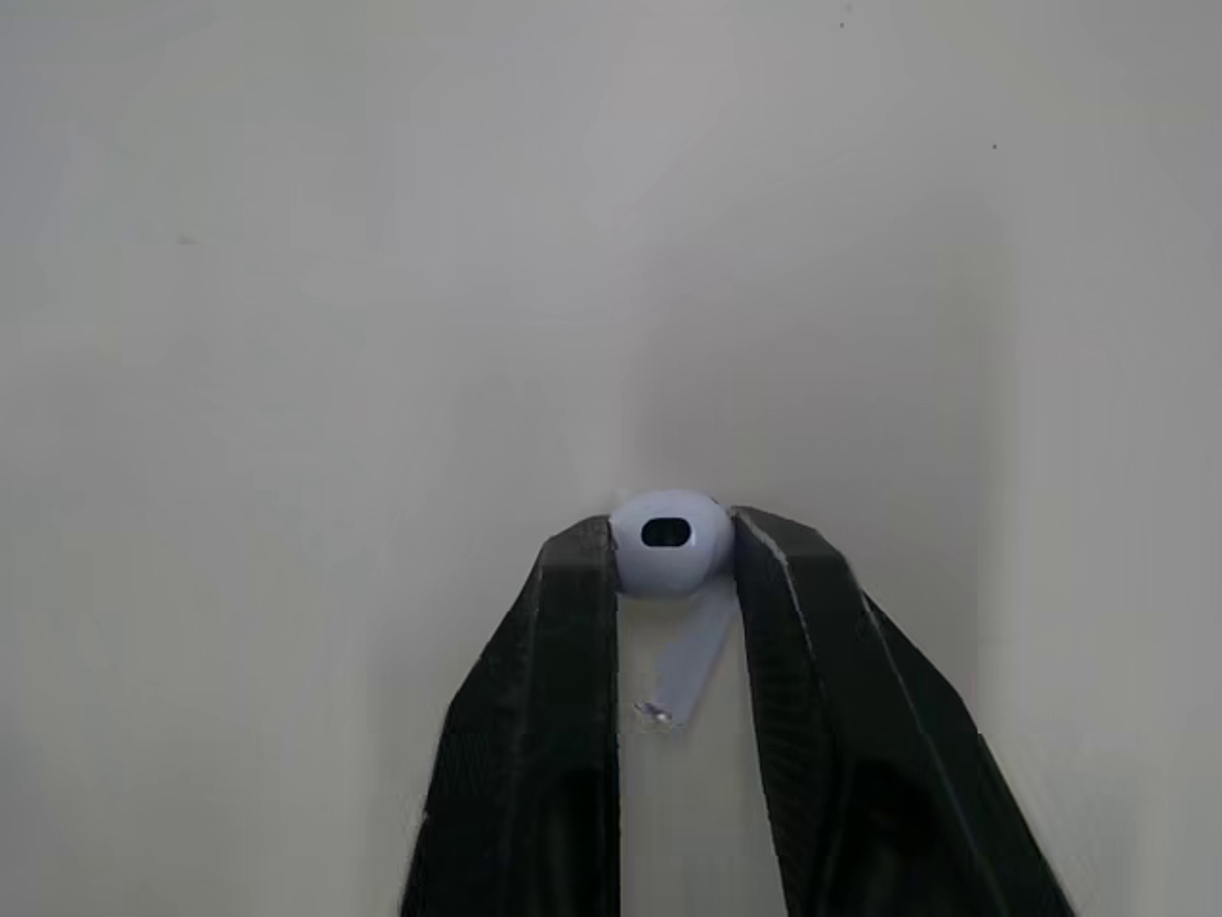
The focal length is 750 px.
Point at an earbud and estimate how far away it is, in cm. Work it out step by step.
Position in the image: (673, 533)
Edges: (669, 492), (677, 597)
Size in pixels = sqrt((677 - 669)^2 + (597 - 492)^2) = 105 px
Physical size: about 1.3 cm
Depth = focal length * physical size / size in pixels = 750 * 1.3 / 105 = 9.3 cm
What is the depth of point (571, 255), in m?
0.10
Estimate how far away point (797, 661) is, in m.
0.07
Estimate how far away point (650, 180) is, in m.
0.10
